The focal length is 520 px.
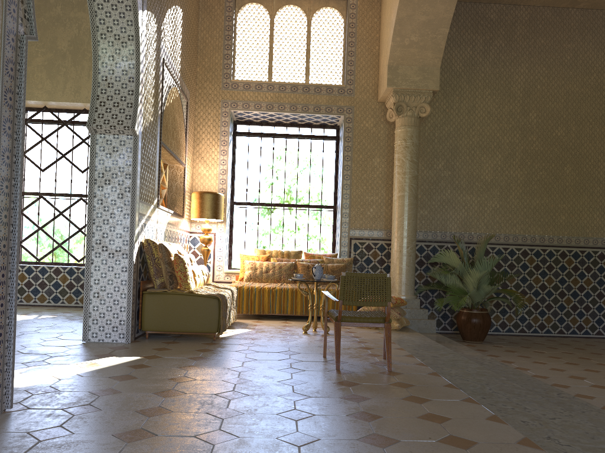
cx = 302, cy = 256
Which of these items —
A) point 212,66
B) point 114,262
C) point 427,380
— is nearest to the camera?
point 427,380

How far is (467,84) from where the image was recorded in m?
13.1

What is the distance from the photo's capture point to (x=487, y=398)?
5.28 metres

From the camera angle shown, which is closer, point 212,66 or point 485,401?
point 485,401

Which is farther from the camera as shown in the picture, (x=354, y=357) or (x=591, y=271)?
(x=591, y=271)

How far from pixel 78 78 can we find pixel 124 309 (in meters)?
7.65

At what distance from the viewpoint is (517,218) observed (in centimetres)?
1314

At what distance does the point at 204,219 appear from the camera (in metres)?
12.4

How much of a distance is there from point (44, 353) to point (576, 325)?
39.7 ft

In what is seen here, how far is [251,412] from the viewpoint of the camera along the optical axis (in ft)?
14.8

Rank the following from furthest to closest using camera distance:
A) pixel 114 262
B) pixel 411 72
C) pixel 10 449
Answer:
1. pixel 411 72
2. pixel 114 262
3. pixel 10 449

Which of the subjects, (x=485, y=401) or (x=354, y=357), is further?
(x=354, y=357)

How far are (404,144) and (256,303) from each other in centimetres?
500

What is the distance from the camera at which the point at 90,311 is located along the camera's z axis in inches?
305

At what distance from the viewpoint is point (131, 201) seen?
7.77 metres

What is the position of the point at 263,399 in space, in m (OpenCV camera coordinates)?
(-0.36, 1.36, 4.92)

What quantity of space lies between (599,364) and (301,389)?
6.81 meters

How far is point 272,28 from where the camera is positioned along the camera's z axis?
43.2 ft

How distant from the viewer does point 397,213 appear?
12.2m

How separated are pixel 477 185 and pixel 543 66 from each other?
3467 mm

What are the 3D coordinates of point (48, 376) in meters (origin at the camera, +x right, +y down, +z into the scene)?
(-2.69, 1.28, 5.53)

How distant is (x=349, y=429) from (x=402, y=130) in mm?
9296

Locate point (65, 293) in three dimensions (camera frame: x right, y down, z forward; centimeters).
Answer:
(-572, 91, 1264)
